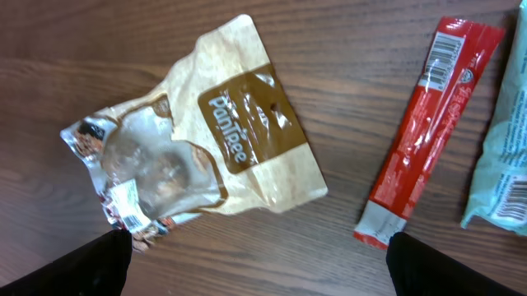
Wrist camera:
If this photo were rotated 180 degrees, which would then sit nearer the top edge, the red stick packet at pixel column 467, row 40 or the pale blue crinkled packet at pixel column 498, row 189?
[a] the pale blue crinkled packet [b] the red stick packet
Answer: [a] the pale blue crinkled packet
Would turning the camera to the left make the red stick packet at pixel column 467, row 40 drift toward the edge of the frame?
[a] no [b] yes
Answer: [b] yes
